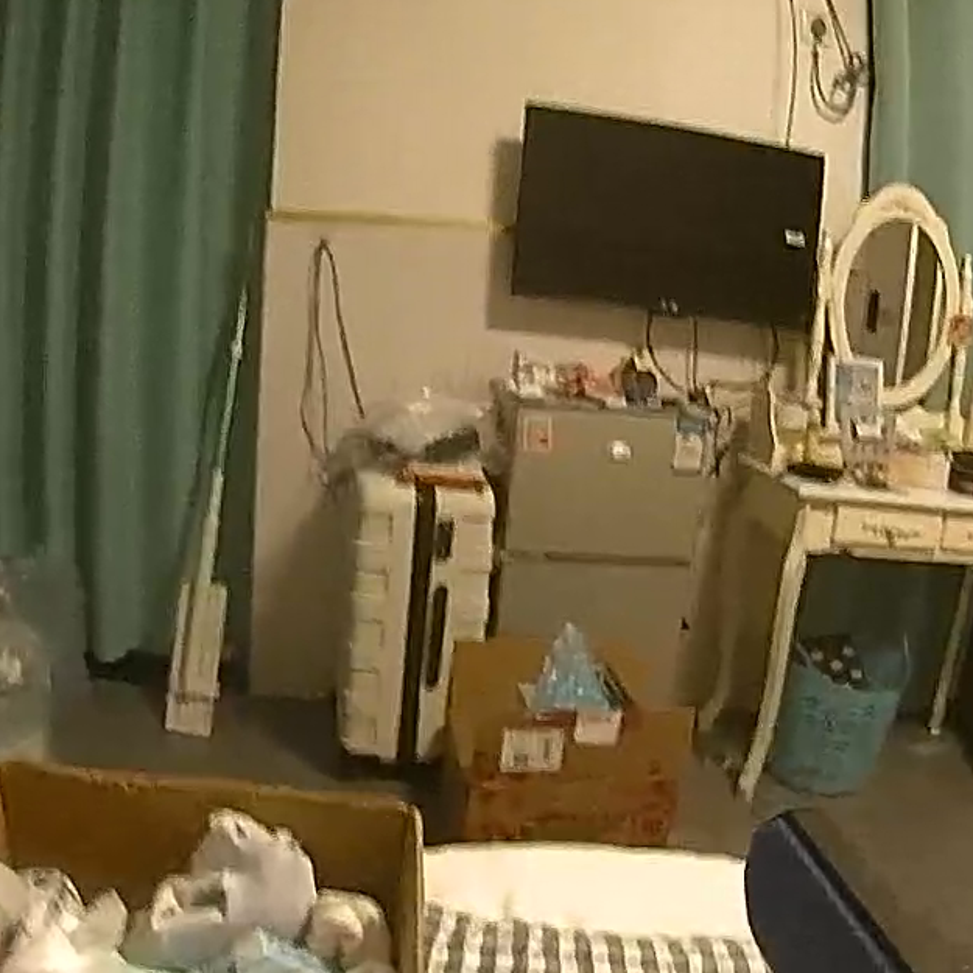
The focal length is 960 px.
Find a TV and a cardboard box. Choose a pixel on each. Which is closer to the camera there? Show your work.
TV: at (649, 215), depth ≈ 201.0 cm
Cardboard box: at (520, 777), depth ≈ 159.3 cm
Depths: 159.3 < 201.0
Closer: cardboard box
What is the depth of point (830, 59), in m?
1.96
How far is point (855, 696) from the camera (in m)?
1.84
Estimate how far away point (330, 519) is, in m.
2.27
